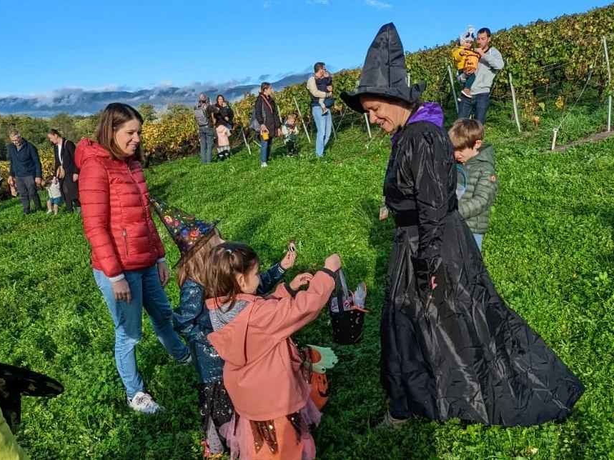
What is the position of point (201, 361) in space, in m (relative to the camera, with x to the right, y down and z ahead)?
(-0.74, 0.92, 3.33)

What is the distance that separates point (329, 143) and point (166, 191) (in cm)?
516

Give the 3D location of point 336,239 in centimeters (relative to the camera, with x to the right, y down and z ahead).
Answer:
(42, 14, 686)

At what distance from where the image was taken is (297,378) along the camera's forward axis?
3.06 meters

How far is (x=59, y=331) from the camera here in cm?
578

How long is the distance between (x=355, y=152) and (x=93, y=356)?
893cm

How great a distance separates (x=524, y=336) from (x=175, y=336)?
2979mm

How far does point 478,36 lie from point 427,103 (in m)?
7.49

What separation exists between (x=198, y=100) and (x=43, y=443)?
537 inches

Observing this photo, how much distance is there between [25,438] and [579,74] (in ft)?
44.0

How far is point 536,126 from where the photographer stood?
36.4 feet

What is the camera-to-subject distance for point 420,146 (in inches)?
110

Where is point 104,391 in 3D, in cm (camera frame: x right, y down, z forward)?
(-188, 149, 439)

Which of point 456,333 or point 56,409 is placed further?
point 56,409

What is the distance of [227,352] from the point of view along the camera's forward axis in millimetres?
2808

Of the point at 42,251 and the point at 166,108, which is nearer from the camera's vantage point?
the point at 42,251

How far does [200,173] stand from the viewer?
14.1 metres

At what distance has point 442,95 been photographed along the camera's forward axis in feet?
48.6

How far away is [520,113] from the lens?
11975mm

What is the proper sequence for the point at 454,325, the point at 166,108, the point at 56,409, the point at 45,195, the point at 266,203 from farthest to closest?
the point at 166,108
the point at 45,195
the point at 266,203
the point at 56,409
the point at 454,325

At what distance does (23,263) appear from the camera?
343 inches

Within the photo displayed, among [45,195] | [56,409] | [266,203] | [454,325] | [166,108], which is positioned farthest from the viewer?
[166,108]

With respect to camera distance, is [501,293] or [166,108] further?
[166,108]
